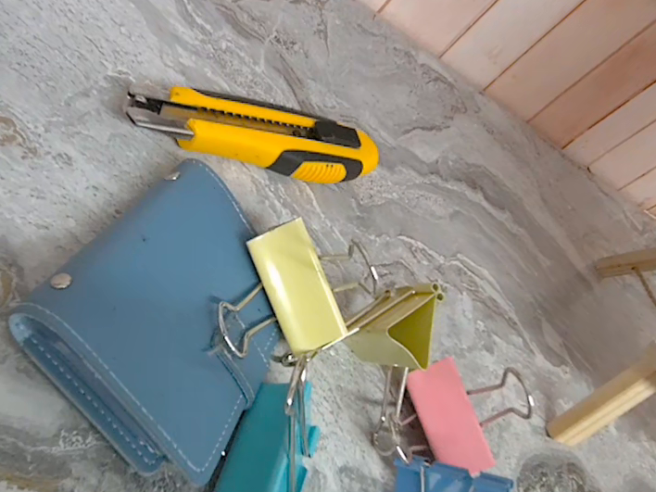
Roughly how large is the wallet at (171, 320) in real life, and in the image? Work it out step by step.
Real size: about 7.6 cm
Edge pixels: (98, 237), (245, 405)
Size in the image = sqrt((245 - 98)^2 + (405 - 237)^2) = 223 px
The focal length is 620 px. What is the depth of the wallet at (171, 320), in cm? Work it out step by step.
Distance from the camera = focal length * real size / size in the image = 620 * 7.6 / 223 = 21.1 cm
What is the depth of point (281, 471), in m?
0.214
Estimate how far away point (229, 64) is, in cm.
32.9
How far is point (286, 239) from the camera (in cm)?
25.3
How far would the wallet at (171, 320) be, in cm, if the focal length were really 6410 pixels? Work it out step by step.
Distance from the camera = focal length * real size / size in the image = 6410 * 7.6 / 223 = 218.5 cm
